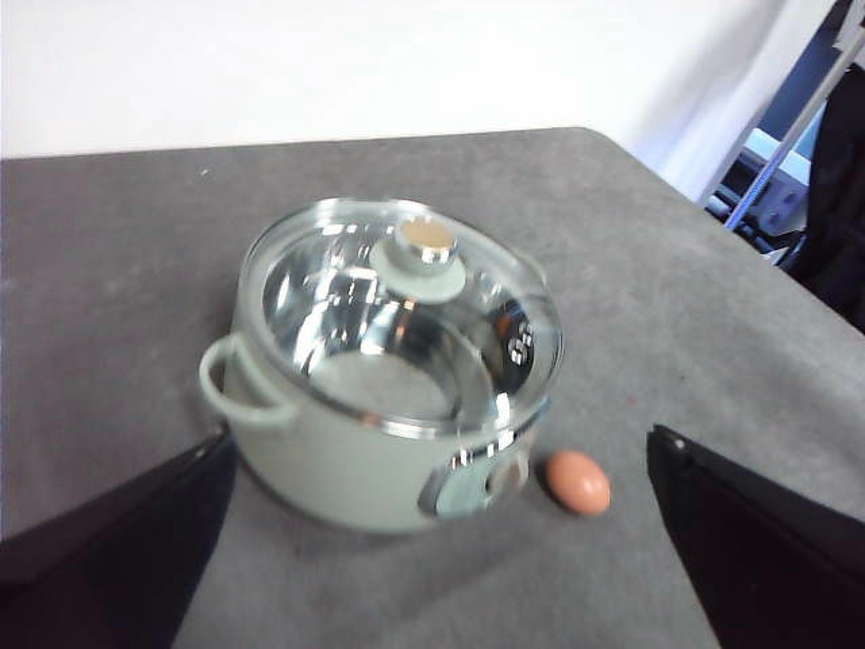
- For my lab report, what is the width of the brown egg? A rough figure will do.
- 6 cm
